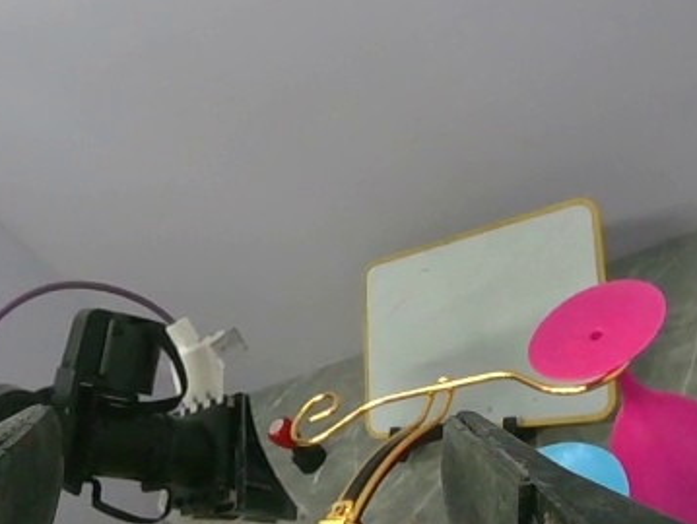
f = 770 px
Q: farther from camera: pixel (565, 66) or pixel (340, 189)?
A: pixel (340, 189)
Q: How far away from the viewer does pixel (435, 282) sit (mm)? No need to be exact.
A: 855
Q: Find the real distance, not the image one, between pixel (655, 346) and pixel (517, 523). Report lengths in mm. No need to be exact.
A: 699
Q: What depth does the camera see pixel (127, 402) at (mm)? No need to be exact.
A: 558
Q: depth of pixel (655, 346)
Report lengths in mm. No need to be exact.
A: 747
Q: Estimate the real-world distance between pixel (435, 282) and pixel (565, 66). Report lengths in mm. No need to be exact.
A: 253
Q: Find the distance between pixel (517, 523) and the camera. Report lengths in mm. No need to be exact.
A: 103
